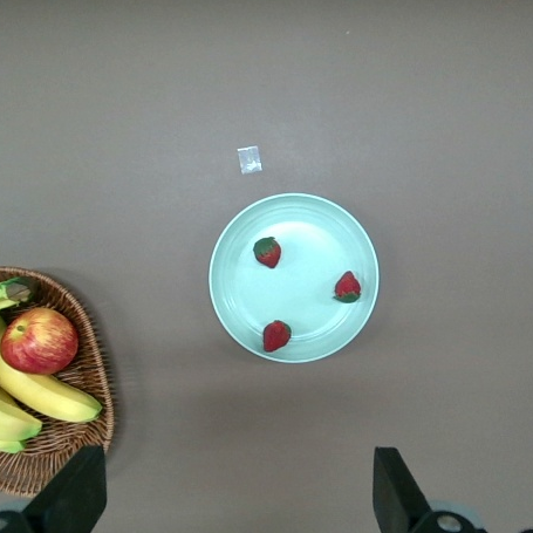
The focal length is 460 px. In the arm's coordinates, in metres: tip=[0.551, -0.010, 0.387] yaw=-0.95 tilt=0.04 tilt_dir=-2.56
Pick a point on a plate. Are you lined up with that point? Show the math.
Plate: at (241, 306)
Going straight down, the gripper lands at: (261, 297)
Offset right in the picture ≈ -0.024 m
Offset up in the picture ≈ -0.011 m
Picture right, in the arm's axes = (cos(yaw), sin(yaw)) = (cos(-0.95), sin(-0.95)) = (0.582, -0.813)
Picture up, in the arm's axes = (-sin(yaw), cos(yaw)) = (0.813, 0.582)
Move = offset right * picture right + offset up * picture up = -0.024 * (0.582, -0.813) + (-0.011) * (0.813, 0.582) = (-0.023, 0.013) m
Target = tip + move = (0.551, -0.010) + (-0.023, 0.013) = (0.528, 0.003) m
Distance to move = sqrt((-0.023)^2 + 0.013^2) = 0.026 m
Lined up (within 0.02 m)? 0.026 >= 0.02, so no
